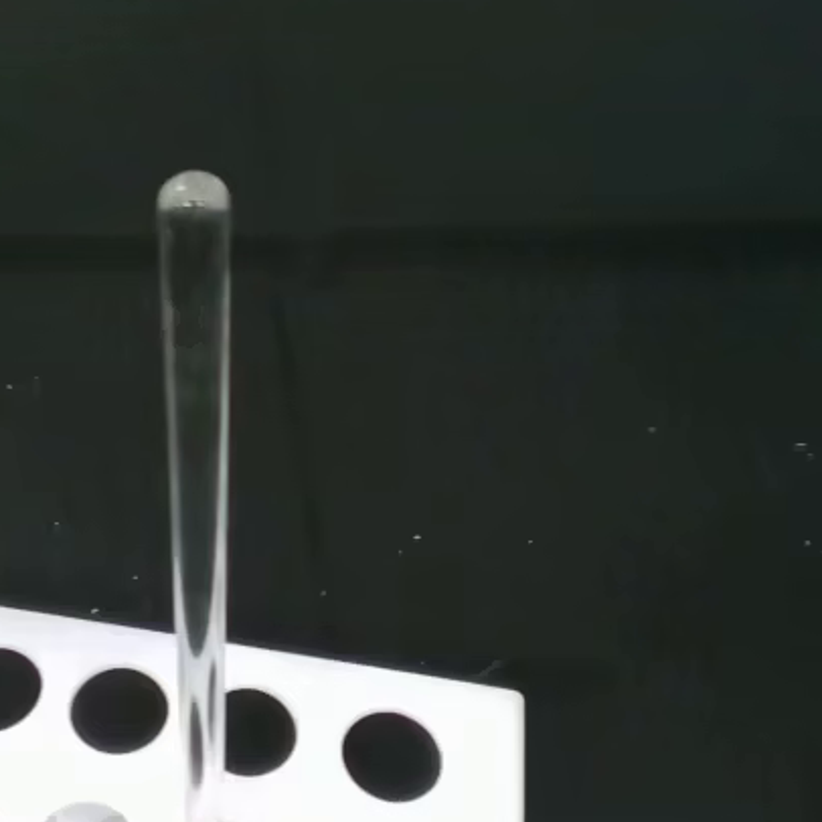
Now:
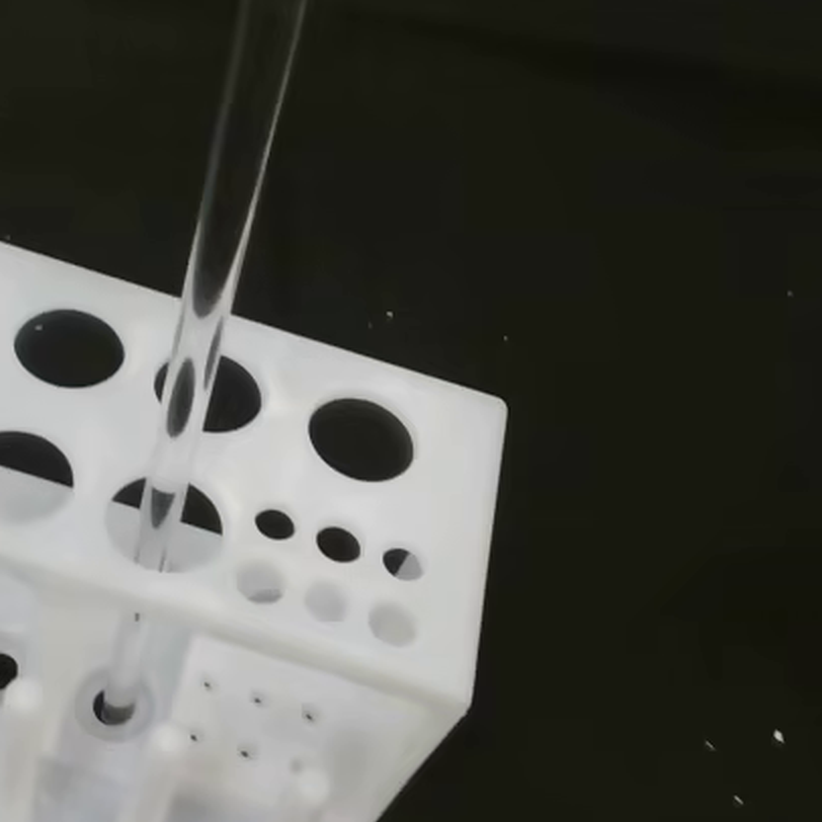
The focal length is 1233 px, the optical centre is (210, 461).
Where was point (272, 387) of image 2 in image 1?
[303, 714]
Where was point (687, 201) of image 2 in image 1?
[690, 359]
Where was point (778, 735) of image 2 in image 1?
out of view
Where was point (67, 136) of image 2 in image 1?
[99, 406]
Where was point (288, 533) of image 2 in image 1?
out of view
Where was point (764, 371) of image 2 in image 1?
[788, 527]
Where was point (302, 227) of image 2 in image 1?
[325, 457]
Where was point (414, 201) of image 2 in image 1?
[426, 409]
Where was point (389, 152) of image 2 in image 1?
[397, 363]
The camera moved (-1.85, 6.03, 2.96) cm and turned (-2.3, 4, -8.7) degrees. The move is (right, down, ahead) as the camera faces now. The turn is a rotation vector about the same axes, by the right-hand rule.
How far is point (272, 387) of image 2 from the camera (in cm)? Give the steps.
Match in image 1: (303, 714)
Lens distortion: small
Corrected for the turn = (303, 714) rotated by (2.3, -4, 8.7) degrees = (181, 667)
Shift in y = 667 - 387 = 280 px
Pixels from centre = 667 - 461 = 206 px
Depth = (focal length * move down - pixels from centre * move ahead) / shift = (1233 * 6.03 - 206 * 2.96) / 280 = (7434.99 - 609.76) / 280 = 6825.23 / 280 = 24.4 cm
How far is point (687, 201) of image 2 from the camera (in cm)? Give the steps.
Match in image 1: (690, 359)
Lens distortion: small
Corrected for the turn = (690, 359) rotated by (2.3, -4, 8.7) degrees = (608, 378)
Shift in y = 378 - 201 = 177 px
Pixels from centre = 378 - 461 = -83 px
Depth = (focal length * move down - pixels from centre * move ahead) / shift = (1233 * 6.03 - (-83) * 2.96) / 177 = (7434.99 - (-245.68)) / 177 = 7680.67 / 177 = 43.4 cm
